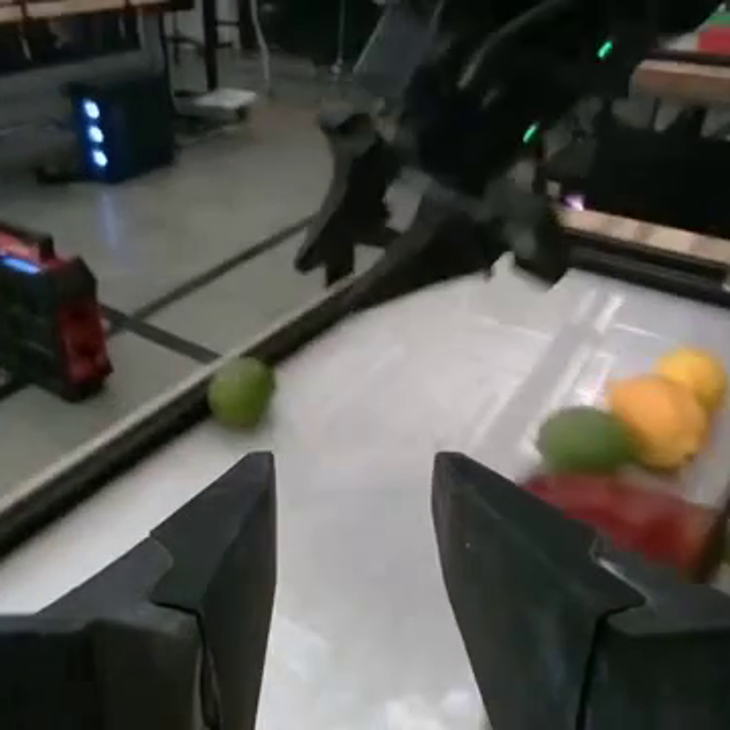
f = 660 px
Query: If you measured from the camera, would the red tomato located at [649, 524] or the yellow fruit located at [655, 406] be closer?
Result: The red tomato
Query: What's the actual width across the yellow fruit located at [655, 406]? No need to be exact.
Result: Approx. 0.04 m
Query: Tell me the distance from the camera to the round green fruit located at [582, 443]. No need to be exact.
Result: Approx. 0.42 m
